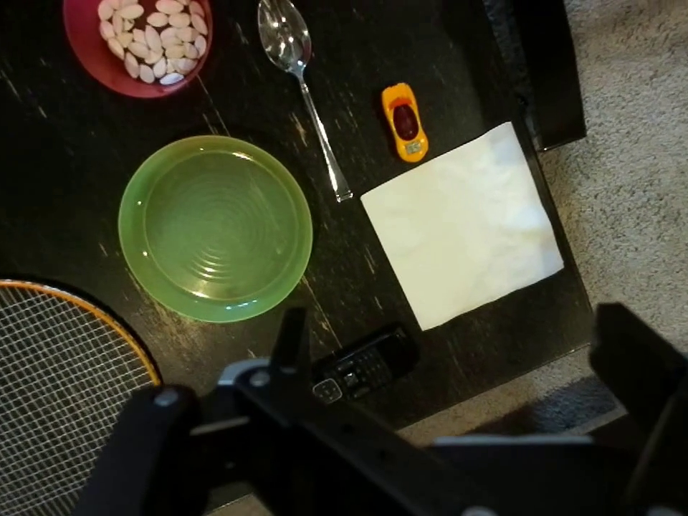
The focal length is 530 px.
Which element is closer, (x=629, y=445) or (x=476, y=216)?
(x=476, y=216)

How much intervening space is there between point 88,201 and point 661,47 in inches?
36.07

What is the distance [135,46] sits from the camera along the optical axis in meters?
0.480

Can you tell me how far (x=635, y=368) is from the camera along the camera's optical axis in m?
0.134

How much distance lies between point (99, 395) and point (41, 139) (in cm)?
27.4

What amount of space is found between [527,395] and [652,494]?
101.7cm

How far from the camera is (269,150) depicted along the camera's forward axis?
514 mm

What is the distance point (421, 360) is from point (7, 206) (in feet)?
1.479

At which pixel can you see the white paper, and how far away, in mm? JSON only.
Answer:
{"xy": [462, 226], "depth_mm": 536}

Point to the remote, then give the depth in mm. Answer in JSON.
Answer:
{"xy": [368, 365], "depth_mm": 565}

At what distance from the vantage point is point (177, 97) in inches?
19.68

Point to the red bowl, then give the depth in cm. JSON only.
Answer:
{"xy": [92, 62], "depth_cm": 48.4}

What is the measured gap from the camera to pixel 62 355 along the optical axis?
565 millimetres

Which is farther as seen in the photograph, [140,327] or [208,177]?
[140,327]

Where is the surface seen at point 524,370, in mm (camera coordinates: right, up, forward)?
(201, -126, 581)

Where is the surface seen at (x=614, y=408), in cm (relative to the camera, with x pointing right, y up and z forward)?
(48.8, -27.3, 93.8)

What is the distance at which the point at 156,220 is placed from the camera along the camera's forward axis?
0.529m

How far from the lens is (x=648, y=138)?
91.8 cm

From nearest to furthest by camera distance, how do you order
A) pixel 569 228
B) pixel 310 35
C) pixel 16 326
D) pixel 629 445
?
pixel 310 35, pixel 16 326, pixel 629 445, pixel 569 228

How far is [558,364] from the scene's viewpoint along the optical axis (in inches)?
39.33

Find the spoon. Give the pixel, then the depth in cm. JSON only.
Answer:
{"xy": [319, 133], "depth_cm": 50.7}
